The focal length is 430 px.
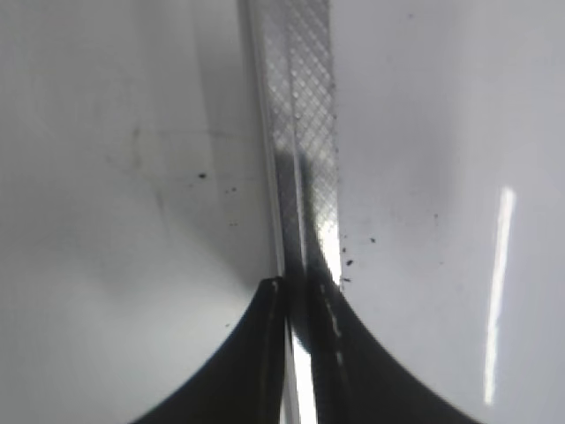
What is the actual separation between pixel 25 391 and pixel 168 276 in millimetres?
57

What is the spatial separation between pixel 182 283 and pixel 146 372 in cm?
3.3

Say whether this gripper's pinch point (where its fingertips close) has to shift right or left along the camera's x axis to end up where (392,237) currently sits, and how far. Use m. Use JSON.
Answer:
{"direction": "right", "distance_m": 0.033}

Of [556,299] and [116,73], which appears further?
[556,299]

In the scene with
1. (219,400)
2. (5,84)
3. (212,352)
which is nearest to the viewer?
(219,400)

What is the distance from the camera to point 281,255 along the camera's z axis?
12.7 centimetres

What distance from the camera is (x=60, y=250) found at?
124mm

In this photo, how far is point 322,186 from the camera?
12.3 centimetres

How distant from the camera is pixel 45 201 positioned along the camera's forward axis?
11.8 centimetres

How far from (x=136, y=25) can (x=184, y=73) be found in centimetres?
1.6

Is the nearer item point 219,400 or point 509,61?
point 219,400

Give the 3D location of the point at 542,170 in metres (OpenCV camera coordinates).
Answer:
(0.080, -0.008, 0.135)

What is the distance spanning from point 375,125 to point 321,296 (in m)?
0.053

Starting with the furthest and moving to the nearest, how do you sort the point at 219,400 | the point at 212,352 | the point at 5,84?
1. the point at 212,352
2. the point at 5,84
3. the point at 219,400

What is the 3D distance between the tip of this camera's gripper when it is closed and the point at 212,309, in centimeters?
3.2

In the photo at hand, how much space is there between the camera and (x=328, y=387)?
0.086m

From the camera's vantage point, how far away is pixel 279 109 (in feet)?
0.378

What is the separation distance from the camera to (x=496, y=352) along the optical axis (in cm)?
15.5

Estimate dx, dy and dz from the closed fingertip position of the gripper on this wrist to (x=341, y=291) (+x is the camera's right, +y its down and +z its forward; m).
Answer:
(0.016, -0.005, 0.020)

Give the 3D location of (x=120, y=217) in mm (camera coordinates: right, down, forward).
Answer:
(-46, 6, 124)

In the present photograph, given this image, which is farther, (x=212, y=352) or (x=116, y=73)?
(x=212, y=352)

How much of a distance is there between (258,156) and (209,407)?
0.242ft

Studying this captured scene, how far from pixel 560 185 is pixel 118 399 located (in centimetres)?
15.7

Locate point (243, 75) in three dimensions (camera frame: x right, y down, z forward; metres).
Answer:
(-0.011, -0.033, 0.117)

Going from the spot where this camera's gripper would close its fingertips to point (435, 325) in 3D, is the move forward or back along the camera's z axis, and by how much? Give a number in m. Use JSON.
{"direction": "forward", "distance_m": 0.030}

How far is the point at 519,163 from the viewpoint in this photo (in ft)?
0.439

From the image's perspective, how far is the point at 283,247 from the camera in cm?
12.3
